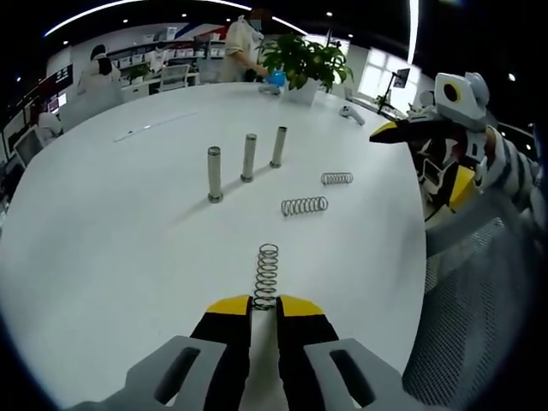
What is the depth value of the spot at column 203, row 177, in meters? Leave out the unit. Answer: 0.213
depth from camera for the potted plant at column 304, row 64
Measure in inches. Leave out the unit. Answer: 20.1
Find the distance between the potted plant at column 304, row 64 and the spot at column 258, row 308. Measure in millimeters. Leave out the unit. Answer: 764
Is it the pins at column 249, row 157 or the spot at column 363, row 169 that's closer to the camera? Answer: pins at column 249, row 157
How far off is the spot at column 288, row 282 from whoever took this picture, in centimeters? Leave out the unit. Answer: 13.7
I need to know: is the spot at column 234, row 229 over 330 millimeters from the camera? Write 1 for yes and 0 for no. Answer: 0
